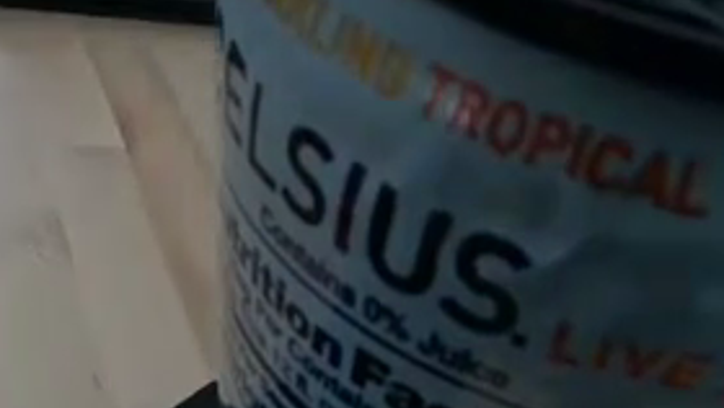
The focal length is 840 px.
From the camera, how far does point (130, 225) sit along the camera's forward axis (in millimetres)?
433

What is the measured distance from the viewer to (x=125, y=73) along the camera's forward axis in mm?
564

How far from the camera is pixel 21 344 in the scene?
0.347 meters

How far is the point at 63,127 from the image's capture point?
490mm

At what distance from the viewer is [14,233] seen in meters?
0.404

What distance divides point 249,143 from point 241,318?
0.015m

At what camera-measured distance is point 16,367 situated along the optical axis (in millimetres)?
337

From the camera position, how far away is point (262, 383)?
6.4cm

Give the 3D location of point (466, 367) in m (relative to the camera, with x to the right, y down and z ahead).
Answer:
(0.007, 0.010, 0.052)

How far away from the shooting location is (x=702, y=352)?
1.89 inches

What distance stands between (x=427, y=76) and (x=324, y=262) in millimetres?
15

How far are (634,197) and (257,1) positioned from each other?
2.6cm

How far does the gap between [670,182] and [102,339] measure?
0.348 metres

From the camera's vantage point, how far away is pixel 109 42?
59.3cm

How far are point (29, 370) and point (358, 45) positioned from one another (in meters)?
0.328

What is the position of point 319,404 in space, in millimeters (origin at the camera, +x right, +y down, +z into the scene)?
(-3, 15, 60)

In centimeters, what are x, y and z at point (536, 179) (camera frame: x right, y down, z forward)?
(1.0, -0.1, 4.6)
